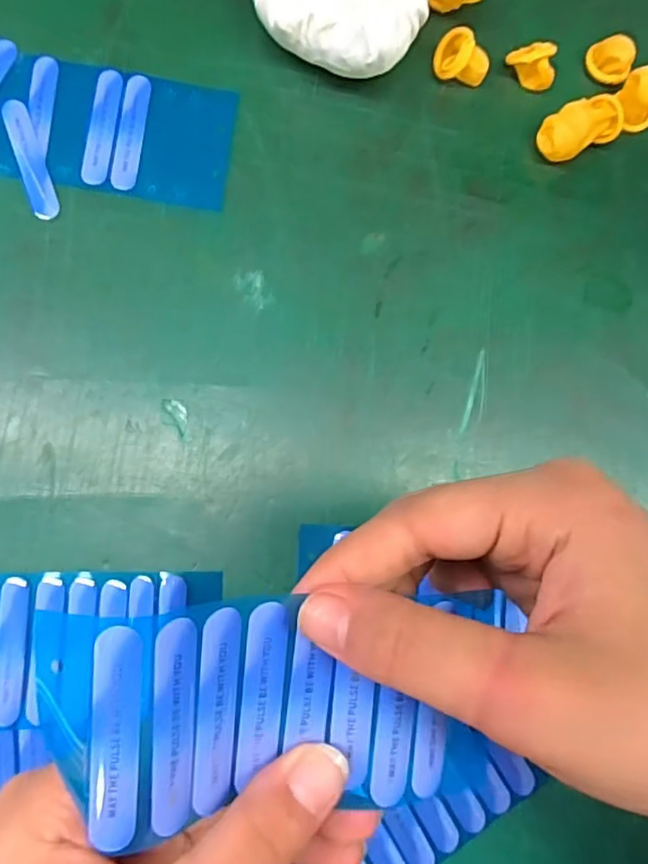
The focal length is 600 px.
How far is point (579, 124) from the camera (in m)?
0.261
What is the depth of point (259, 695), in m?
0.143
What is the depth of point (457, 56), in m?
0.261
